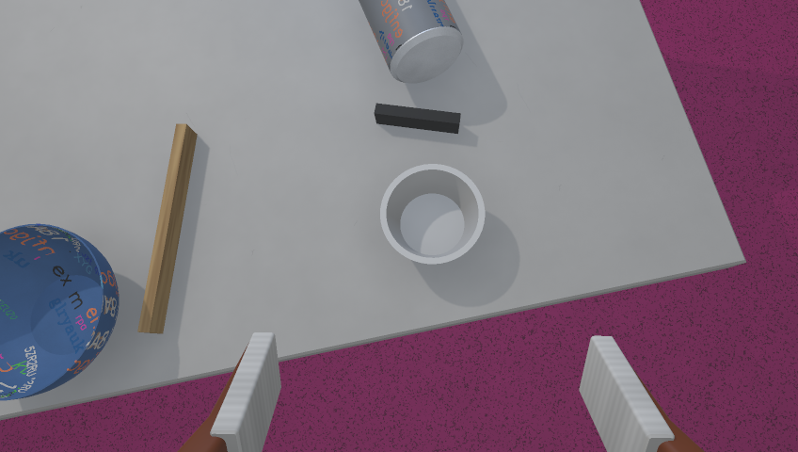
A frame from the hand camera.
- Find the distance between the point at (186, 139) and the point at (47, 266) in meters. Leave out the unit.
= 0.154
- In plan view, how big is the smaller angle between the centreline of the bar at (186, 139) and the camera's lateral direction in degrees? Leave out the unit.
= 87
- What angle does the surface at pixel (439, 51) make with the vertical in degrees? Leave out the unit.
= 0
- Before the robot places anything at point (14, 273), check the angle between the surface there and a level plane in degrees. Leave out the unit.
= 51
